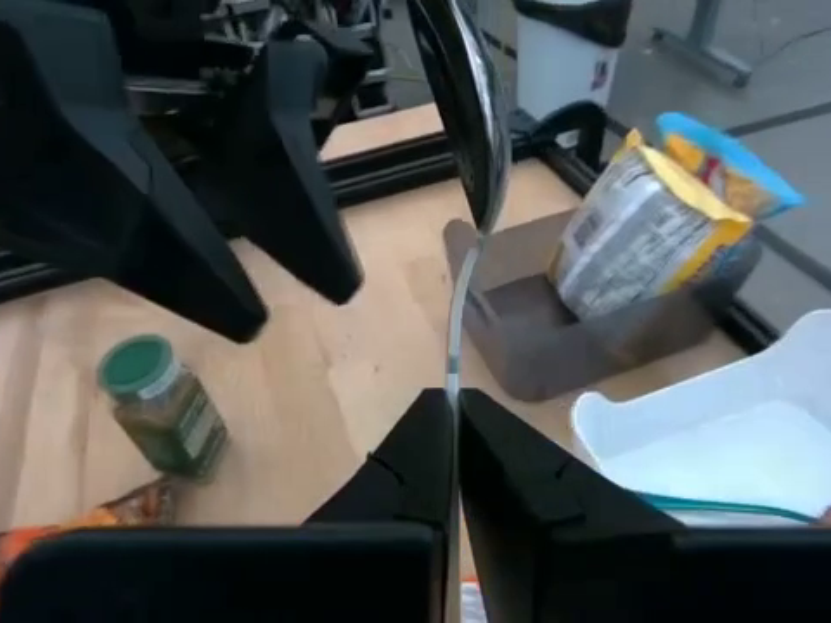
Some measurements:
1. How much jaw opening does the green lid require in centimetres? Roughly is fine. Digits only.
4
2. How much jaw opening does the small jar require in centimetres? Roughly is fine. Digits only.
5
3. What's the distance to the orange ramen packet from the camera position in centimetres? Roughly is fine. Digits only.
36
